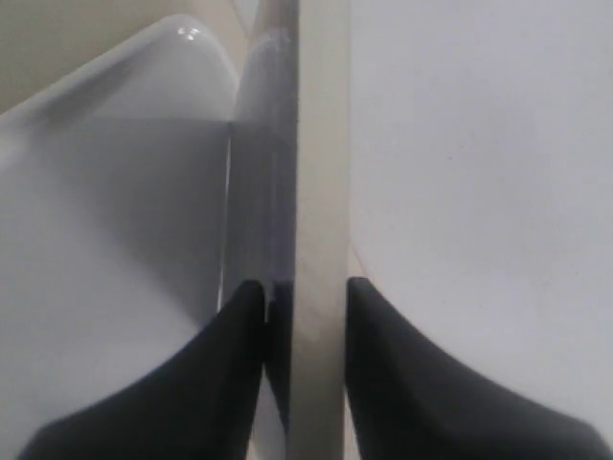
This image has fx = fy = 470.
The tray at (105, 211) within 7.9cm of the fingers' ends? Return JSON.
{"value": false}
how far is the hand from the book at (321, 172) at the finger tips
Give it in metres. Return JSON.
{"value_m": 0.045}
